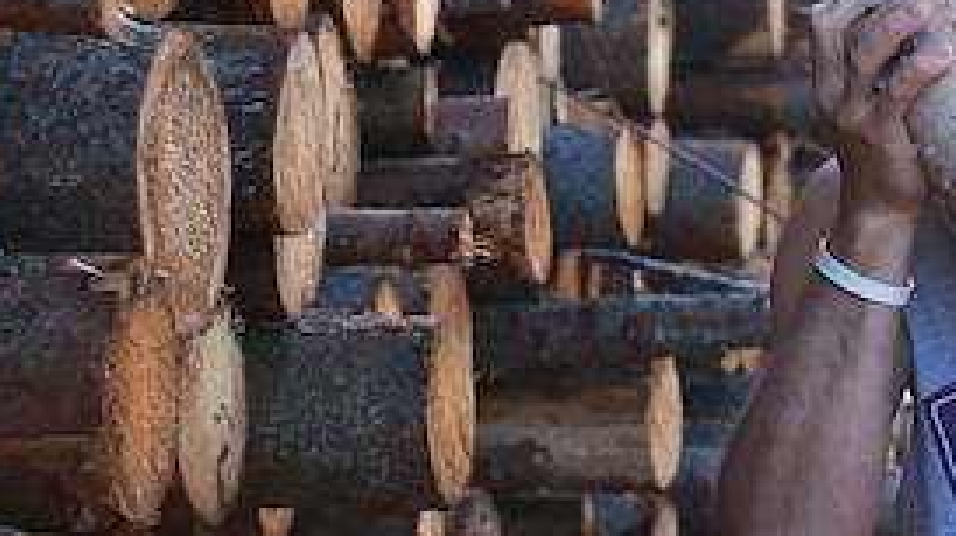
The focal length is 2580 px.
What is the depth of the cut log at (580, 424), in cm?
378.9
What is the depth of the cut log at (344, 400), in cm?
265.0
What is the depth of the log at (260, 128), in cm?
255.1
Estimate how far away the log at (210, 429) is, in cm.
255.3
